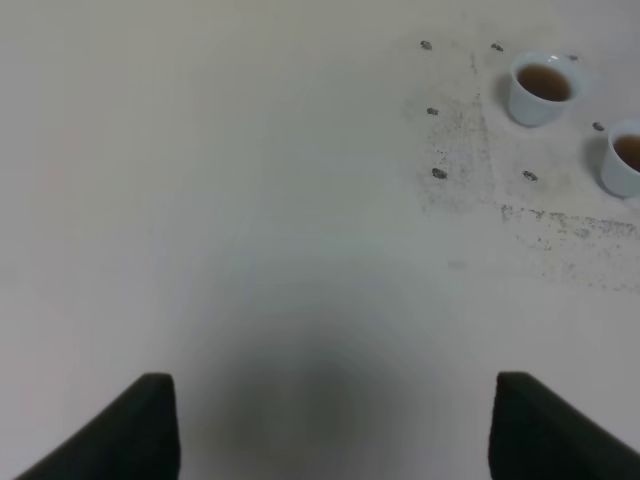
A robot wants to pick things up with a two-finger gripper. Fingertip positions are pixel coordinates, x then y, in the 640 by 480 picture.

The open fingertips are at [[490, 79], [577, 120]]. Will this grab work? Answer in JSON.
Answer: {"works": true}

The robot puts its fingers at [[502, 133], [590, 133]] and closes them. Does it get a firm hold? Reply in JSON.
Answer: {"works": false, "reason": "slips"}

